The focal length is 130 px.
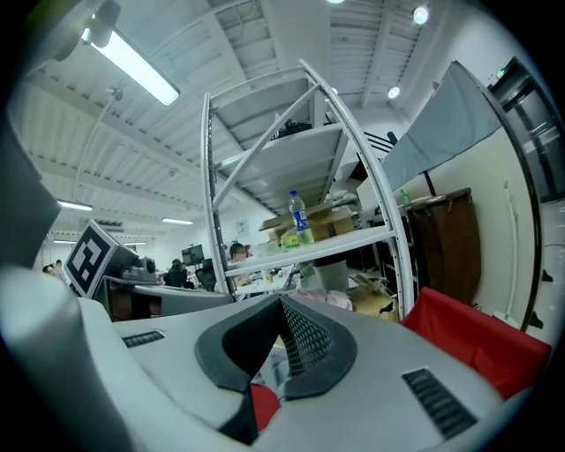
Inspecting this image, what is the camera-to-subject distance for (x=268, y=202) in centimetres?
120.9

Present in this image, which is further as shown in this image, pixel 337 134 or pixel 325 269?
pixel 325 269

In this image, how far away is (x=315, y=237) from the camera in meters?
0.678

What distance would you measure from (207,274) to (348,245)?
1.853 metres

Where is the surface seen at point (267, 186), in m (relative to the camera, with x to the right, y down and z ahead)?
(-0.089, -0.254, 0.883)

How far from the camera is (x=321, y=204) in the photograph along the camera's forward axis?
698mm

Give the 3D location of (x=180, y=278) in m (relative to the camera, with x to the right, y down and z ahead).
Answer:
(-2.234, 1.212, 2.433)

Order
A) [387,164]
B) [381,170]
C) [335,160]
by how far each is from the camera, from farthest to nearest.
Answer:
1. [387,164]
2. [335,160]
3. [381,170]

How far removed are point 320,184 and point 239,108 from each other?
2.645 ft

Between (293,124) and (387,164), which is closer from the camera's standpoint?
(293,124)

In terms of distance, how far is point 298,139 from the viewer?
1.629ft

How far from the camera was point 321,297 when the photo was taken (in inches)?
19.99

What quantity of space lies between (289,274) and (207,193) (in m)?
1.116

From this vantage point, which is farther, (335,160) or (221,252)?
(335,160)

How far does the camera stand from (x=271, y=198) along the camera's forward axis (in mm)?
1113

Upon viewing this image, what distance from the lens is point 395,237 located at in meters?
0.342

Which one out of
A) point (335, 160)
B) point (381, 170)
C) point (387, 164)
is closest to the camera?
point (381, 170)

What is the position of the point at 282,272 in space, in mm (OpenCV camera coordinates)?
(10, 532, 1419)

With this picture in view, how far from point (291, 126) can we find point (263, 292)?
45.52 inches

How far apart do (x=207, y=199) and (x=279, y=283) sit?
3.089ft

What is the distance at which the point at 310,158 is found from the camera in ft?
2.155

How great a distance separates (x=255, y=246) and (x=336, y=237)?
385 millimetres

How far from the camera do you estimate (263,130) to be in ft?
2.965
